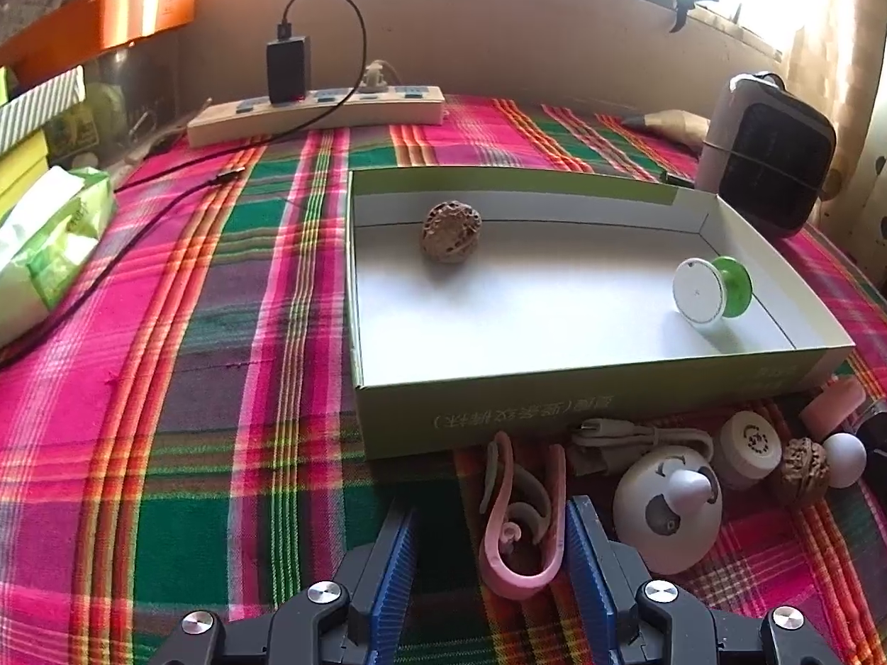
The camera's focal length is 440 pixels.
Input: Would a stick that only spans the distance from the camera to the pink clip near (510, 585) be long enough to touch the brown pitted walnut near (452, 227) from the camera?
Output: no
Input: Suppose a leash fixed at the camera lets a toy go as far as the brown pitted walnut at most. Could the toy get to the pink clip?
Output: yes
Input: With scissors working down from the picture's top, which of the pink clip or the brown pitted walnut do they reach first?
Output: the brown pitted walnut
